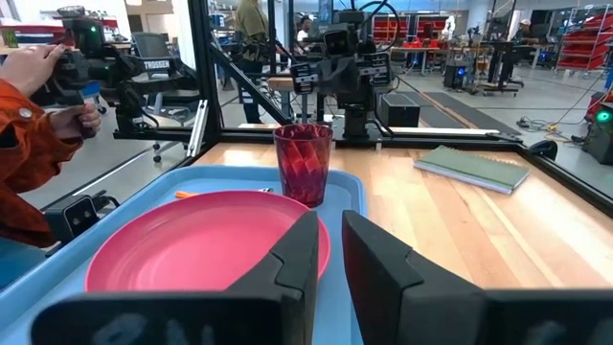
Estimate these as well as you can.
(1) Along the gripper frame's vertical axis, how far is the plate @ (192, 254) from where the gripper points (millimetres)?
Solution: 165 mm down relative to the gripper axis.
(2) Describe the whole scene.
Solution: A gripper reaches over a light wooden table holding a tray with a pink plate and a red tumbler, while a flat green item with a pale edge lies farther right. At the left, someone in an orange sleeve has their hands near black equipment. Behind the table is a busy workshop with chairs, workbenches, red shelving and other equipment.
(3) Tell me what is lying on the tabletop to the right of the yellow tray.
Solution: The tray is blue, not yellow, and a green notebook-like item lies on the tabletop to its right.
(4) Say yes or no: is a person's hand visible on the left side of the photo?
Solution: Yes, a person's hands are visible at the left, below and beside an orange sleeve.
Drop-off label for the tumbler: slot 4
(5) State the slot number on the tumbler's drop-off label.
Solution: The drop-off label for the tumbler says slot 4.
